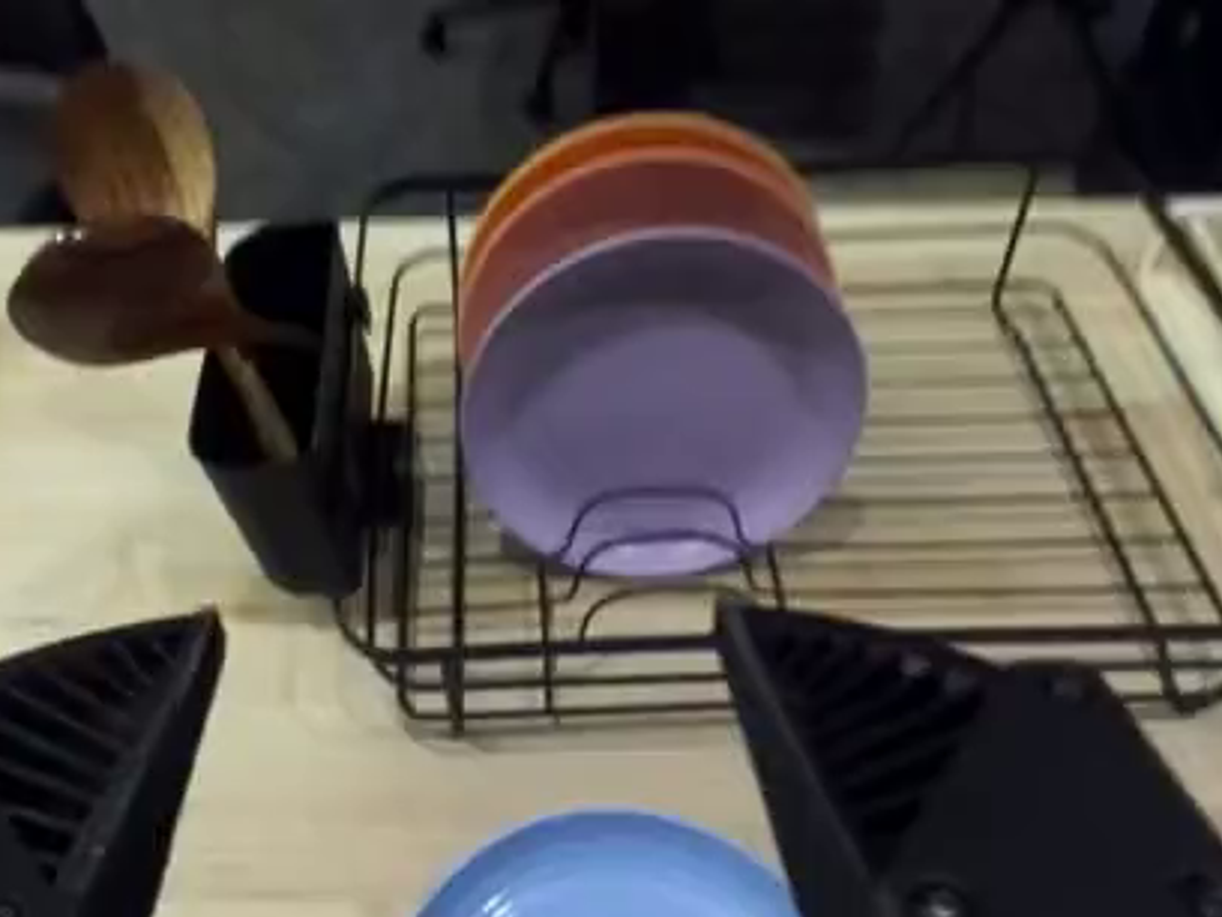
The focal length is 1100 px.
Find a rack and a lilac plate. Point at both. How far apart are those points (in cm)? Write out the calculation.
Rack: at (1160, 492), depth ≈ 53.5 cm
Lilac plate: at (663, 391), depth ≈ 49.3 cm
Gap across the image ≈ 25.5 cm
Depth gap = 53.5 - 49.3 = 4.2 cm
Total distance = sqrt(gap across the image^2 + depth gap^2) = sqrt(25.5^2 + 4.2^2) = 25.8 cm
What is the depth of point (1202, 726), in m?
0.473
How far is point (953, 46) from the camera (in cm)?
247.2
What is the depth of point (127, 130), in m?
0.453
